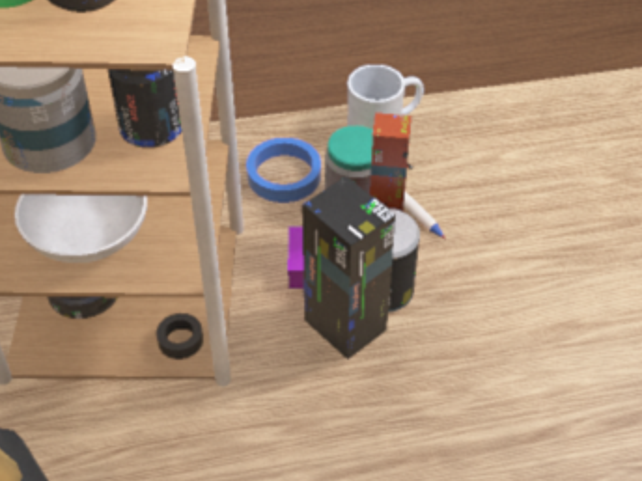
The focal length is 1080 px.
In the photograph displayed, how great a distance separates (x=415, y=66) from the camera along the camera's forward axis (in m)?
2.863

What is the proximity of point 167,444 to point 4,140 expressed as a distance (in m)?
0.380

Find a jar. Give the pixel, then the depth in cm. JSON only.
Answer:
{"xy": [40, 116], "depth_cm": 94.3}

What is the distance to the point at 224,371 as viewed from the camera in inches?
47.03

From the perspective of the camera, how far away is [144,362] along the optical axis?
1229 millimetres

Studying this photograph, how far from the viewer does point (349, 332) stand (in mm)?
1197

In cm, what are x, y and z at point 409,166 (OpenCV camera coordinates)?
(11.8, -9.8, 142.6)

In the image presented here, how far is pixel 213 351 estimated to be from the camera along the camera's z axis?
116.6 centimetres

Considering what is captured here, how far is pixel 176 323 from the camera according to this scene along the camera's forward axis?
1.248m

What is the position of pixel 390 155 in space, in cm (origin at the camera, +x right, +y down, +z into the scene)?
(7.9, -9.5, 121.0)

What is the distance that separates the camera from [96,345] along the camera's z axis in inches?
48.97

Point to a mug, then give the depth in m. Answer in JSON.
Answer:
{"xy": [377, 88], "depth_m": 1.463}

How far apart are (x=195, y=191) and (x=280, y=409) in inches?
12.86

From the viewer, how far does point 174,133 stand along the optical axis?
1.017 metres
